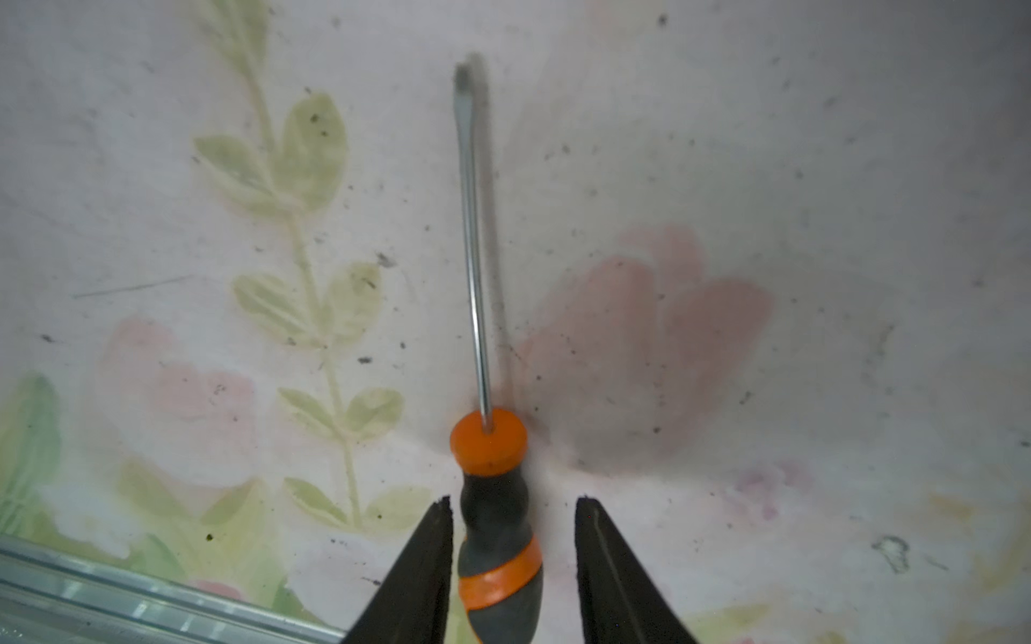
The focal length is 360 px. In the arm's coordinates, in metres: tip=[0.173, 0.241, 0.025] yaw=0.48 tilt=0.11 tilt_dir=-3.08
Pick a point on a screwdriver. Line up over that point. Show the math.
Screwdriver: at (487, 441)
Where the gripper would land: (512, 521)
Offset right in the image ≈ -0.007 m
Offset up in the image ≈ 0.022 m
Image right, in the arm's axes = (cos(yaw), sin(yaw)) = (cos(0.48), sin(0.48)) = (0.887, 0.462)
Image up, in the arm's axes = (-sin(yaw), cos(yaw)) = (-0.462, 0.887)
Move = offset right * image right + offset up * image up = -0.007 * (0.887, 0.462) + 0.022 * (-0.462, 0.887) = (-0.016, 0.016) m
New position = tip + move = (0.173, 0.241) + (-0.016, 0.016) = (0.157, 0.257) m
Length of the move = sqrt((-0.016)^2 + 0.016^2) = 0.023 m
Lined up before moving (within 0.02 m)? 0.023 >= 0.02, so no
